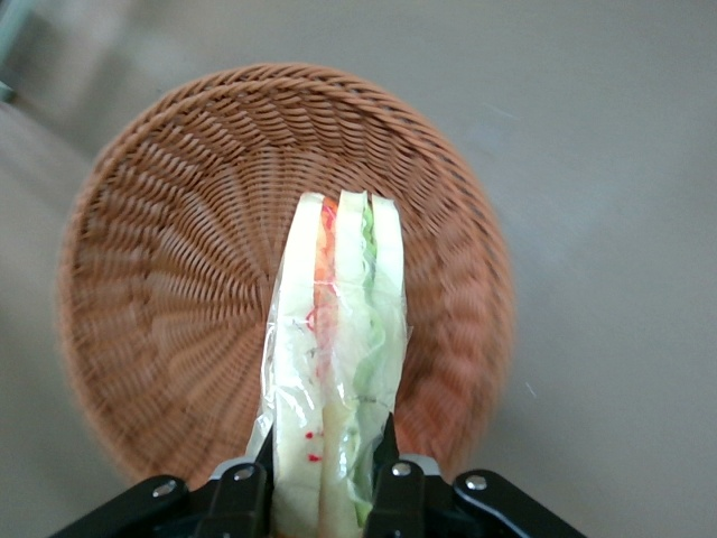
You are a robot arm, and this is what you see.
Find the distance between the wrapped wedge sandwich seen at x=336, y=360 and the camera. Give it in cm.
13.4 cm

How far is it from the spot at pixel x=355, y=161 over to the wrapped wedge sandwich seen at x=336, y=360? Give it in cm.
19.3 cm

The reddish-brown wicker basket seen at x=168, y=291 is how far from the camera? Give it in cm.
32.1 cm

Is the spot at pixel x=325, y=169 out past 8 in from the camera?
yes

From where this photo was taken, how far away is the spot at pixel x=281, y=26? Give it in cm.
32.0 cm

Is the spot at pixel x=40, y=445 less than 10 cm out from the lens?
no

